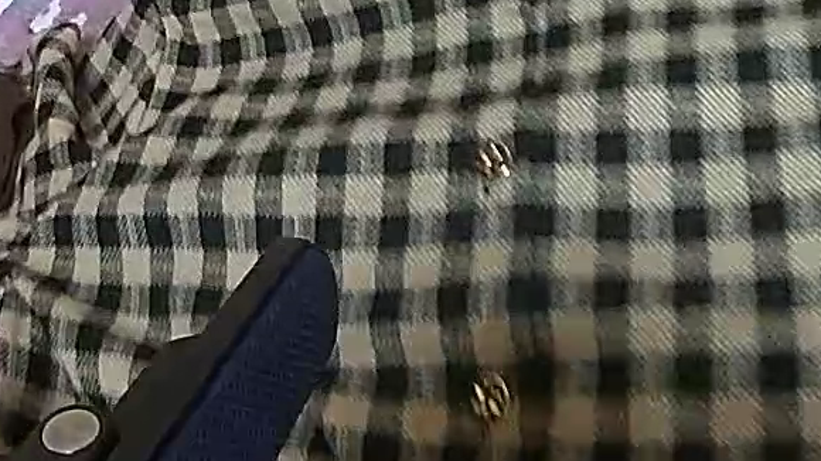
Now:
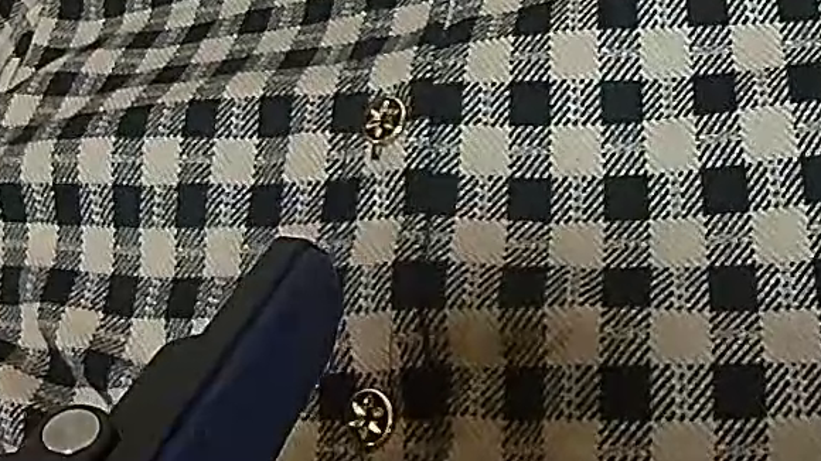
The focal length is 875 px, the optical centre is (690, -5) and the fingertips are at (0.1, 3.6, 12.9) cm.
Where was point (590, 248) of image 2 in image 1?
[663, 264]
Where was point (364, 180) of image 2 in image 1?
[478, 211]
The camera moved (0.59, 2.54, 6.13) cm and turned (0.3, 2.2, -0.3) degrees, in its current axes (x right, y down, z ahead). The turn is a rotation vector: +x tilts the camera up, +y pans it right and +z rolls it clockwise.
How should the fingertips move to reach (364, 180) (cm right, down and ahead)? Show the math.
Same point in image 1: (478, 211)
Lens distortion: too large to triangulate
Depth ~ 23.0 cm
Right of the camera ~ -9.2 cm
Down from the camera ~ 5.2 cm
Offset = (right, down, depth) - fingertips = (-9.2, 5.2, 23.0) - (0.1, 3.6, 12.9) = (-9.3, 1.6, 10.1) cm
Is that point where the fingertips would close? no
